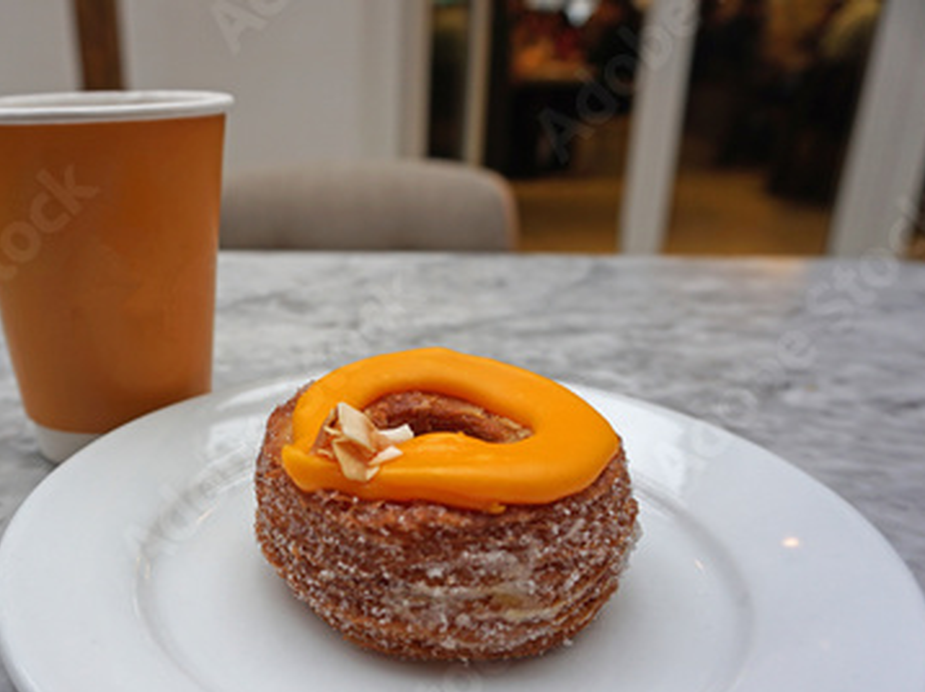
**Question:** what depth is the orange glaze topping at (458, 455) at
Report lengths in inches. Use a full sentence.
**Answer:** The depth of the orange glaze topping at (458, 455) is 9.4 in.

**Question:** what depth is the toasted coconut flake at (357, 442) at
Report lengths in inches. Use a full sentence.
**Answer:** The depth of the toasted coconut flake at (357, 442) is 9.6 in.

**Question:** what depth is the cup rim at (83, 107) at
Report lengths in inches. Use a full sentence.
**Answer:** The depth of the cup rim at (83, 107) is 12.1 in.

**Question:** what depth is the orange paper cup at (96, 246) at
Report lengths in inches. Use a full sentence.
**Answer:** The depth of the orange paper cup at (96, 246) is 12.1 in.

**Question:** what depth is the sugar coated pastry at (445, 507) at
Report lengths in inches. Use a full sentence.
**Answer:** The depth of the sugar coated pastry at (445, 507) is 9.4 in.

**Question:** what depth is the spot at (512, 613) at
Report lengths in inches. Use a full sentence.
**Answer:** The depth of the spot at (512, 613) is 9.5 in.

